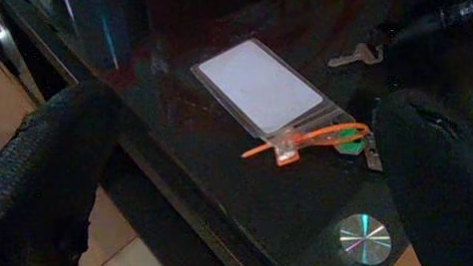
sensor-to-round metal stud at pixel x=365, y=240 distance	9.1 in
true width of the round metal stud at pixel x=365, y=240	1.1 in
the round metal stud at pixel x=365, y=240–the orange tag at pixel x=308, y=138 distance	2.6 in
